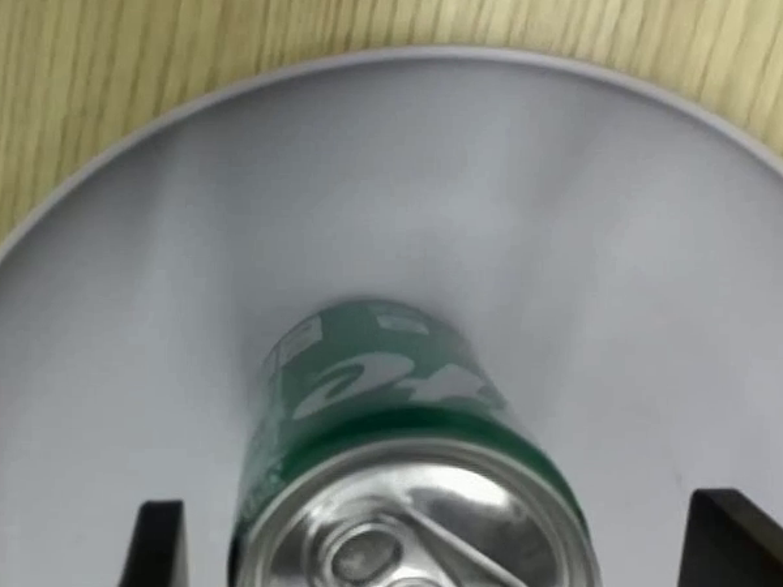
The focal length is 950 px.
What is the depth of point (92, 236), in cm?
22.0
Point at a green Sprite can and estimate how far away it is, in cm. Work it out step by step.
Location: (414, 560)
Opposite edges: (239, 502), (593, 552)
Apparent size = √((593 − 239)² + (552 − 502)²) = 358 px
Actual size ≈ 5.3 cm
Depth = focal length × actual size ÷ apparent size = 950 × 5.3 ÷ 358 = 14.1 cm
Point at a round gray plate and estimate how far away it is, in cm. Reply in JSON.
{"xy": [495, 185], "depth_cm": 22.2}
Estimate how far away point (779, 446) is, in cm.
24.4
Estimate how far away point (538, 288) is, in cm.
23.1
